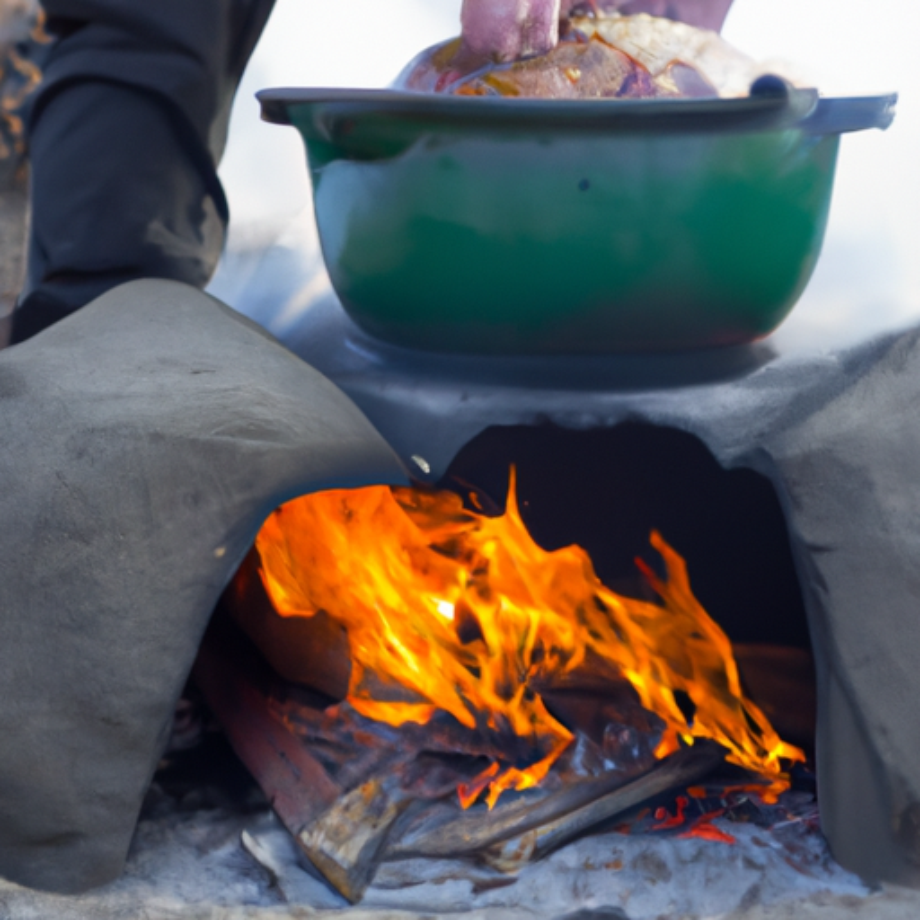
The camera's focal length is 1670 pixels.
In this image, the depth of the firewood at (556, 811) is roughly 95.6 cm.
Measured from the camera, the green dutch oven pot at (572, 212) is 93.9 cm away.
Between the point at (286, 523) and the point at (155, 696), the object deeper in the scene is the point at (286, 523).
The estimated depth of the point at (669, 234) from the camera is 94.5 cm.
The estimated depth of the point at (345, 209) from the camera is 100.5 cm.
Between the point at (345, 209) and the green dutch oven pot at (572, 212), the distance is 14.8 cm.
